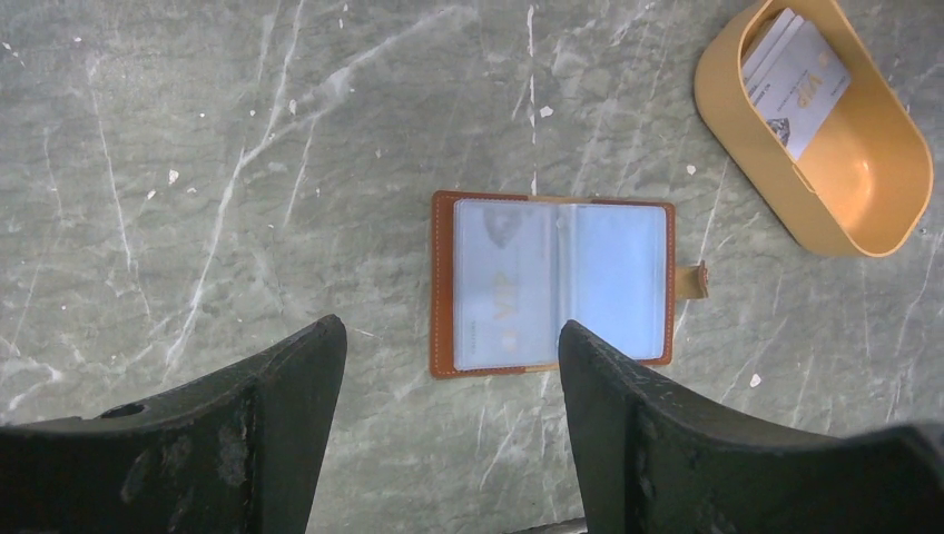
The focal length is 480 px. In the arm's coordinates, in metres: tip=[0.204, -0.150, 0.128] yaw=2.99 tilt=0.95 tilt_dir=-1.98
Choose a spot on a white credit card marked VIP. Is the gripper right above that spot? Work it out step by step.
White credit card marked VIP: at (505, 238)
Going straight down, the gripper lands at: (385, 305)
Offset right in the picture ≈ 0.065 m
Offset up in the picture ≈ 0.038 m
Picture right, in the arm's axes = (cos(yaw), sin(yaw)) = (cos(2.99), sin(2.99)) = (-0.989, 0.151)
Picture up, in the arm's axes = (-sin(yaw), cos(yaw)) = (-0.151, -0.989)
Move = offset right × picture right + offset up × picture up = 0.065 × (-0.989, 0.151) + 0.038 × (-0.151, -0.989) = (-0.070, -0.028) m
Target = tip + move = (0.204, -0.150) + (-0.070, -0.028) = (0.134, -0.178) m
Distance to move = √((-0.070)² + (-0.028)²) = 0.075 m
Lined up (within 0.02 m)? 0.075 ≥ 0.02, so no
